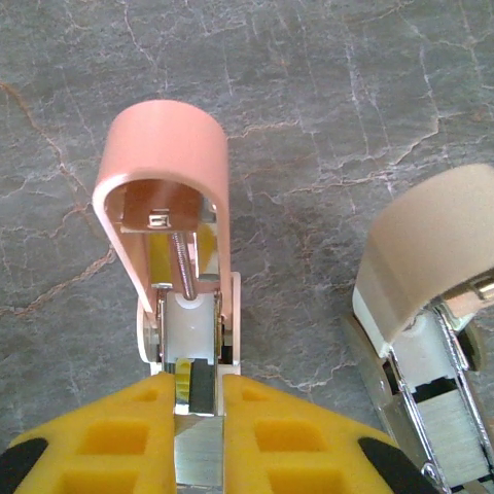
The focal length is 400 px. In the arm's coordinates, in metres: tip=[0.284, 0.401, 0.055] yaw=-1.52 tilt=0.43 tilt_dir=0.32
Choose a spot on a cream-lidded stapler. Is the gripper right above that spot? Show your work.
Cream-lidded stapler: pixel (445, 258)
Where the gripper would land: (208, 376)
Gap right in the image: about 0.039 m
Gap up in the image: about 0.034 m
Image right, in the arm's axes = (cos(yaw), sin(yaw)) = (cos(-1.52), sin(-1.52)) = (0.051, -0.999)
Image up, in the arm's axes = (-sin(yaw), cos(yaw)) = (0.999, 0.051)
Move = gap right * image right + gap up * image up = 0.039 * (0.051, -0.999) + 0.034 * (0.999, 0.051) = (0.036, -0.037) m
New position = tip + move = (0.284, 0.401) + (0.036, -0.037) = (0.320, 0.364) m
Length of the move = sqrt(0.036^2 + (-0.037)^2) = 0.052 m
Lined up (within 0.02 m)? 0.052 >= 0.02, so no
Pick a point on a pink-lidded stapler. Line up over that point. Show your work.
Pink-lidded stapler: pixel (168, 206)
Where the gripper would land: (208, 376)
Gap right in the image: about -0.002 m
Gap up in the image: about 0.042 m
Image right, in the arm's axes = (cos(yaw), sin(yaw)) = (cos(-1.52), sin(-1.52)) = (0.051, -0.999)
Image up, in the arm's axes = (-sin(yaw), cos(yaw)) = (0.999, 0.051)
Move = gap right * image right + gap up * image up = -0.002 * (0.051, -0.999) + 0.042 * (0.999, 0.051) = (0.042, 0.004) m
New position = tip + move = (0.284, 0.401) + (0.042, 0.004) = (0.326, 0.405) m
Length of the move = sqrt(0.042^2 + 0.004^2) = 0.042 m
Already lined up (within 0.02 m)? 0.042 >= 0.02, so no
